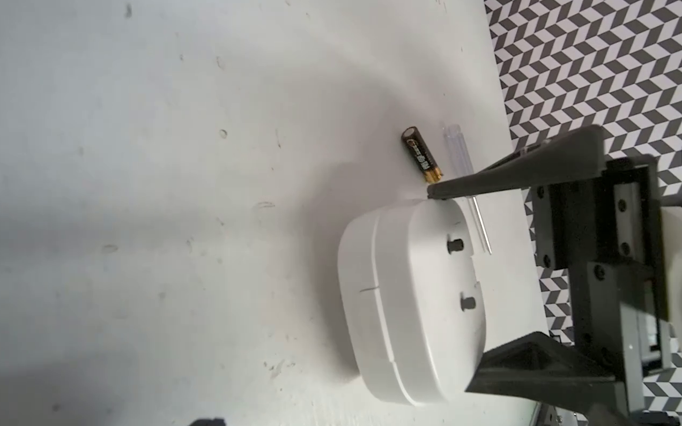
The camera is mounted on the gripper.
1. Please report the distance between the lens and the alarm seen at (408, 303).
15.3 centimetres
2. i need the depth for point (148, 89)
13.4 centimetres
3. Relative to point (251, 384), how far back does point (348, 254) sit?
2.3 centimetres
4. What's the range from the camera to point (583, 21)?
63.6 centimetres
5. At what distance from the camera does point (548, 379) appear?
17.3 centimetres
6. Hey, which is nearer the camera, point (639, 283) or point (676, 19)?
point (639, 283)
